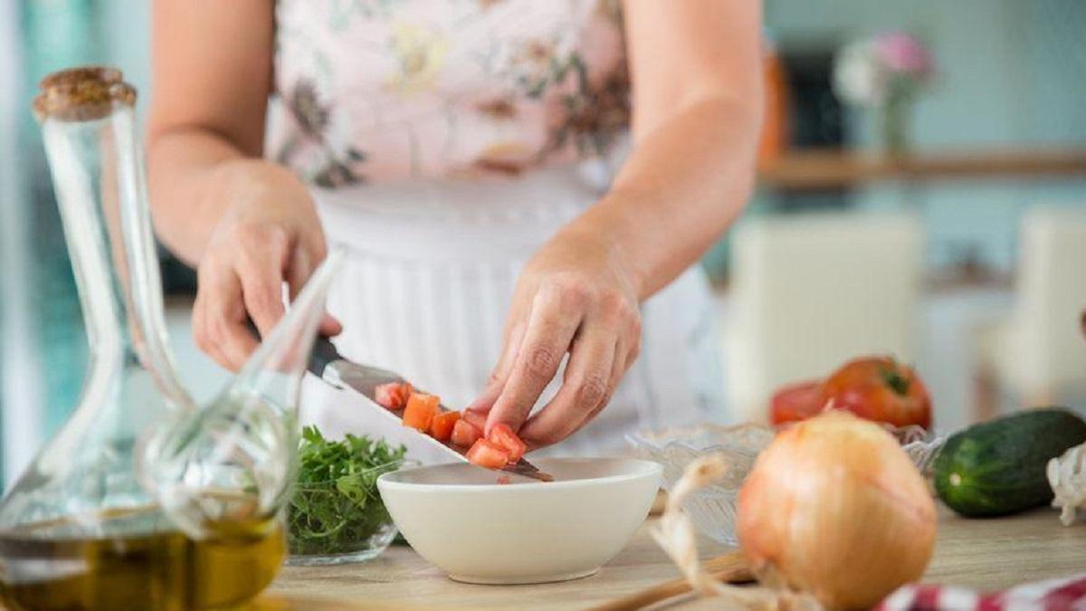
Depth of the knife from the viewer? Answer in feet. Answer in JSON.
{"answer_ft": 4.1}

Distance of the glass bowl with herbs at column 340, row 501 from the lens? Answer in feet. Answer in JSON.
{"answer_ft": 4.1}

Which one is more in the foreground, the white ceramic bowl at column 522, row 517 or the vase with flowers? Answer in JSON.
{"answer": "white ceramic bowl"}

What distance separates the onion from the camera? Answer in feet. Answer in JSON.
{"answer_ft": 3.4}

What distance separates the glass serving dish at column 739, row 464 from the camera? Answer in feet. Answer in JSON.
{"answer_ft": 4.0}

